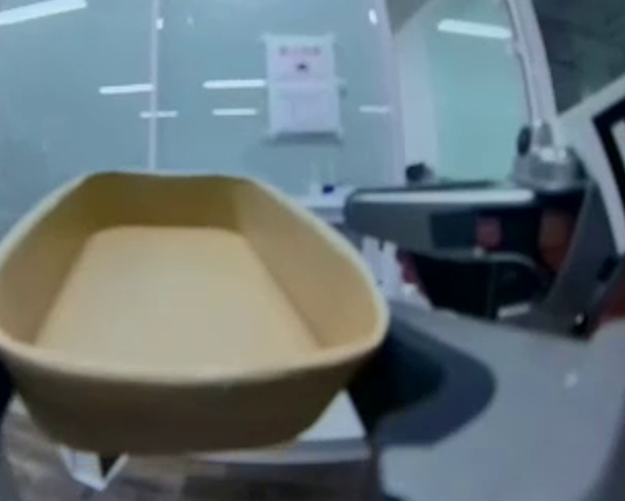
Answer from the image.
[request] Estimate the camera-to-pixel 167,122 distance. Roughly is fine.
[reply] about 1.12 m
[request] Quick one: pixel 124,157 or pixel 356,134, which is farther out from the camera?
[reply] pixel 356,134
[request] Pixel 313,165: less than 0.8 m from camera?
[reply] nope
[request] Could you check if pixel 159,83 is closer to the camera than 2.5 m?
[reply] yep
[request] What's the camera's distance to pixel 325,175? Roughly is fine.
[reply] about 1.35 m
